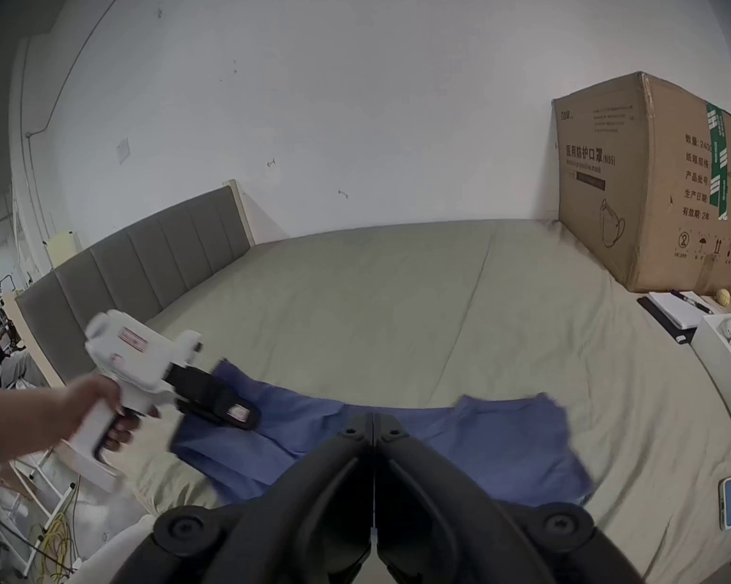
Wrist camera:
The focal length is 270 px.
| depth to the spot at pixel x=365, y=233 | 1118 millimetres |
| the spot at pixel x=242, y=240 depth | 1329 millimetres |
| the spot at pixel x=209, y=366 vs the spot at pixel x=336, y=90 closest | the spot at pixel x=209, y=366 |
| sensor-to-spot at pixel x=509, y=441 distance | 252 millimetres |
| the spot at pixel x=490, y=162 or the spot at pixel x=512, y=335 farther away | the spot at pixel x=490, y=162 |
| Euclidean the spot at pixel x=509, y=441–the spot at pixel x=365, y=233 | 975 millimetres |
